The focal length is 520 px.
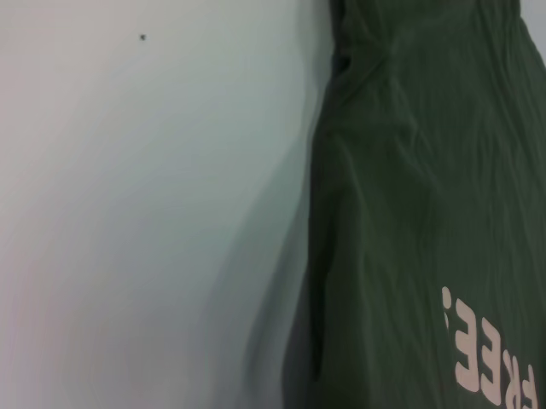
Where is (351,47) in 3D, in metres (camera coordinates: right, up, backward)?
(0.042, 0.079, -0.258)

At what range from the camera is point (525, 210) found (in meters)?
0.488

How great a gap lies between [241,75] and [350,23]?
0.260 ft

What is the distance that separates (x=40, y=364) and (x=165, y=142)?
0.080 meters

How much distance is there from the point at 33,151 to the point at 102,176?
21 mm

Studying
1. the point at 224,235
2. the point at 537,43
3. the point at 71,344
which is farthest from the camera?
the point at 537,43

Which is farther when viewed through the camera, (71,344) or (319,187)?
(319,187)

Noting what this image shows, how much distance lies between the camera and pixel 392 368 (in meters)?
0.247

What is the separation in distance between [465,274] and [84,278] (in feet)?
0.890

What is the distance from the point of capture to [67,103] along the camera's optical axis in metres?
0.151

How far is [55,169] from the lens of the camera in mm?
144

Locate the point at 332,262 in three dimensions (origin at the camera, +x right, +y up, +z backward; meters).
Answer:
(0.028, -0.024, -0.224)

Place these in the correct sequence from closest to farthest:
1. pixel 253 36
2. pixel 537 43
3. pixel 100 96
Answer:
1. pixel 100 96
2. pixel 253 36
3. pixel 537 43

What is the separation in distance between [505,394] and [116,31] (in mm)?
336

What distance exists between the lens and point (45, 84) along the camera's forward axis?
0.147 metres

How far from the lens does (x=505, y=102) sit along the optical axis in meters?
0.515

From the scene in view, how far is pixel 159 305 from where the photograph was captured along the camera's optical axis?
0.162 m

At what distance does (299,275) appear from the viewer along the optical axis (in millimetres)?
219

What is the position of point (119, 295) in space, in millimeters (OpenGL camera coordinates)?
(-43, -25, -152)

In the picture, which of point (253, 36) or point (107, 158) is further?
point (253, 36)

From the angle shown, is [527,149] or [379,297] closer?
[379,297]

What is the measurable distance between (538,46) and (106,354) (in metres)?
0.758

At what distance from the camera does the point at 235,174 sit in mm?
201
